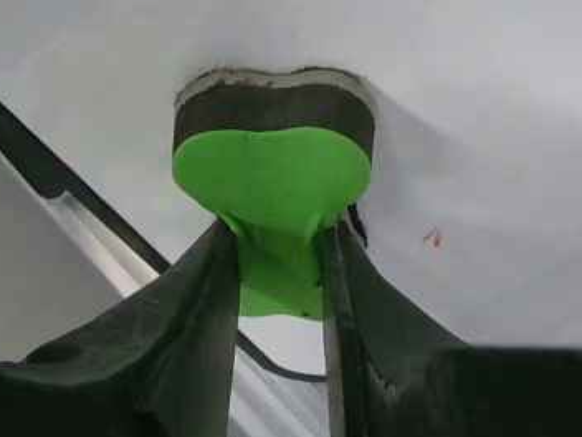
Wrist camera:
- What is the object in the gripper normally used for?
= It looks like an eraser, normally used for wiping marks off a whiteboard.
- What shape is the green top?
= It has two wide rounded ends and a narrower waist in the middle, a bit like a bone.
- Are the camera and the green eraser seen at (267,174) more than 7cm apart?
= Yes.
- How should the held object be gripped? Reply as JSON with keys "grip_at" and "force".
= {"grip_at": "the narrow middle, from both sides", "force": "gentle but firm"}
